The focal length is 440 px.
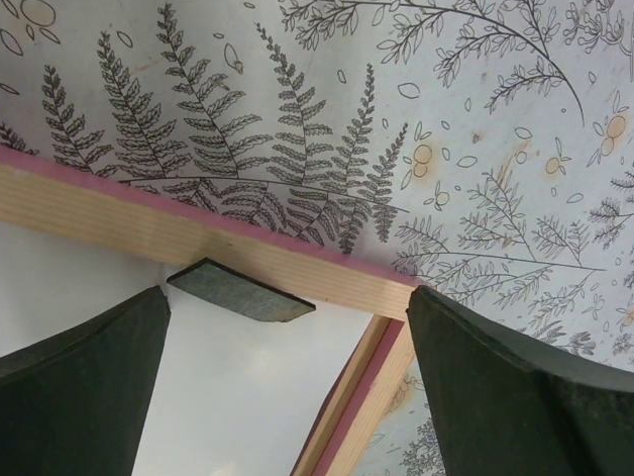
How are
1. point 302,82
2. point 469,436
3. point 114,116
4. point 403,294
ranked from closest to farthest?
point 469,436, point 114,116, point 302,82, point 403,294

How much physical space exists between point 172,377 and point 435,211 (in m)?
0.13

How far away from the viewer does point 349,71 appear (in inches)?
6.15

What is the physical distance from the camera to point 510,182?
210 mm

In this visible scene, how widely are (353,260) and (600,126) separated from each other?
147 mm

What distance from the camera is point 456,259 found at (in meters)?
0.21

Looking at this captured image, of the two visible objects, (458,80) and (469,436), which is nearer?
(469,436)

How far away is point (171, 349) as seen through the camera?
162mm

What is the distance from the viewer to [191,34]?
13.0 centimetres

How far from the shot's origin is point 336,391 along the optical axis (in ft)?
0.66

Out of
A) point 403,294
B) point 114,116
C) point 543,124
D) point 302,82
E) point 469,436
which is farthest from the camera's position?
point 543,124

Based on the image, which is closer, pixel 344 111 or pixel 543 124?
pixel 344 111

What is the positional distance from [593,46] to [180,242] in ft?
0.65

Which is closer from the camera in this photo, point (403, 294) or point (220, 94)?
point (220, 94)

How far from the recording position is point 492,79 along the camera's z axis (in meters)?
0.18

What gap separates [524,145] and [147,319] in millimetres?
178

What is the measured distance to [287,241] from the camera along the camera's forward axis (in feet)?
0.52

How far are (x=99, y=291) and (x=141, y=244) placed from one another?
2.9 cm

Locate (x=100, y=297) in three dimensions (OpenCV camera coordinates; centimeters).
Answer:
(-7.4, 2.0, 14.4)

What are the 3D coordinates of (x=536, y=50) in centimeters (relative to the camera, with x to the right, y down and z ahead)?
(9.2, -7.9, 18.9)

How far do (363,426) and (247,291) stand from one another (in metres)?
0.10

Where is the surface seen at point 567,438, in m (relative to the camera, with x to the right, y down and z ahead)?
(0.037, 0.029, 0.066)

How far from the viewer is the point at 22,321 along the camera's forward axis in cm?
13.6
